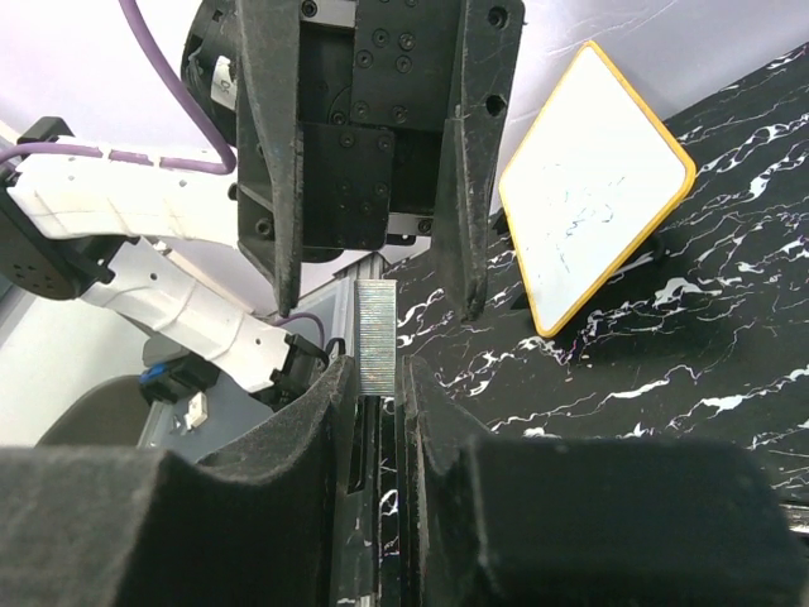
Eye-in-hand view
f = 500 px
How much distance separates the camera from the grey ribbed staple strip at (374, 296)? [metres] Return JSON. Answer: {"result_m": 0.152}
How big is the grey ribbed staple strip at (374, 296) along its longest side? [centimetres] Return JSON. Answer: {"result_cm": 3.5}
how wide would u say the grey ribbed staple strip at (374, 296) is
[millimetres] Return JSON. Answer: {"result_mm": 12}
